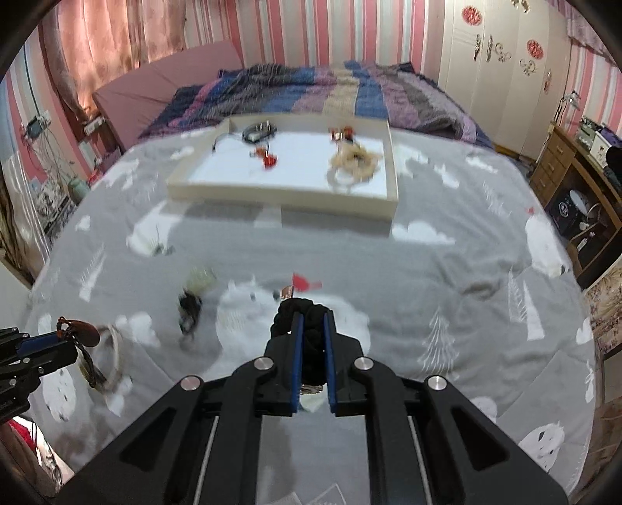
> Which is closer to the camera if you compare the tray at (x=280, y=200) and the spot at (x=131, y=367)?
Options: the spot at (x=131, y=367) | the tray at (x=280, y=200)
the spot at (x=131, y=367)
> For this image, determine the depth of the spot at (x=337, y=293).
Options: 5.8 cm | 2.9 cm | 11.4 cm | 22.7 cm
22.7 cm
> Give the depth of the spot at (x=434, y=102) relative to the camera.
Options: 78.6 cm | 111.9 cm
111.9 cm
